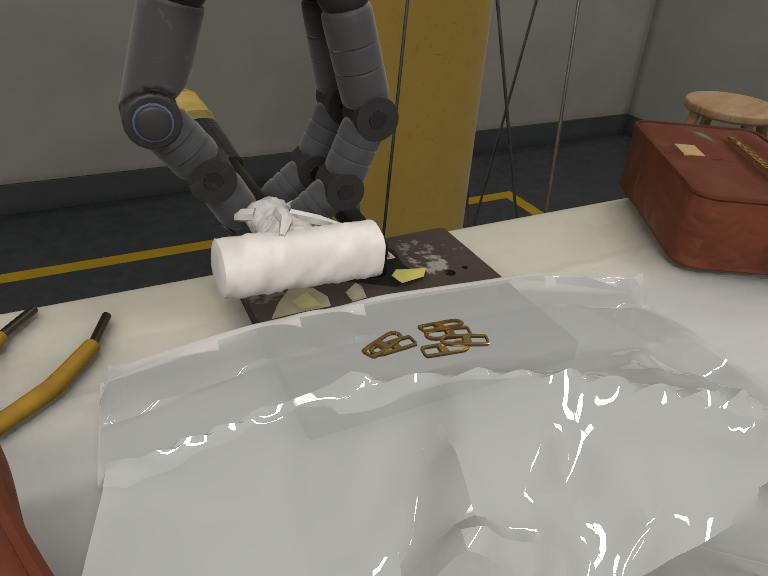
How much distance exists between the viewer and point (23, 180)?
2.134 m

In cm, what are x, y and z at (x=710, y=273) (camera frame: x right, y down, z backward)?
(25.6, -1.1, -52.7)

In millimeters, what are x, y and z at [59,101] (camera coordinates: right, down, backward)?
(-998, -574, -2071)

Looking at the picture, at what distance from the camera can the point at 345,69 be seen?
324 millimetres

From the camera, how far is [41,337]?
404 millimetres

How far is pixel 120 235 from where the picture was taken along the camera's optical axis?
6.840ft

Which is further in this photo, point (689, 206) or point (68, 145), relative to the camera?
point (68, 145)

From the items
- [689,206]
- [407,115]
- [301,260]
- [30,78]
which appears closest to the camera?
[301,260]

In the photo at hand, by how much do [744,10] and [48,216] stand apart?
2.672 metres

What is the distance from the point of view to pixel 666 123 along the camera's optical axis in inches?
25.56

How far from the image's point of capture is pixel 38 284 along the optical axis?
182.0cm

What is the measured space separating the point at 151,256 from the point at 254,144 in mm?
656

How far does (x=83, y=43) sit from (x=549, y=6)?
5.821 feet

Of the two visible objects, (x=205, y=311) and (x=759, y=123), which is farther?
(x=759, y=123)

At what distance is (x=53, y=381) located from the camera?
356 mm

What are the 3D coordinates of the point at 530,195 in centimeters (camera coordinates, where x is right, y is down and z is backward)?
(55.7, -35.2, -255.8)

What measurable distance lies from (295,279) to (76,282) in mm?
1726

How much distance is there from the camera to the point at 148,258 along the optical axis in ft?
6.479

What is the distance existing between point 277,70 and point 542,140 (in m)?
1.309

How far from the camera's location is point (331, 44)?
0.320 meters

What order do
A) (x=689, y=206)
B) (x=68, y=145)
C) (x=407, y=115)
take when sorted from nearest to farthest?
(x=689, y=206) → (x=407, y=115) → (x=68, y=145)

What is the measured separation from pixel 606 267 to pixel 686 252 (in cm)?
6.3

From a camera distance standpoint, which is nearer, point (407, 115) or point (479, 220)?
point (407, 115)
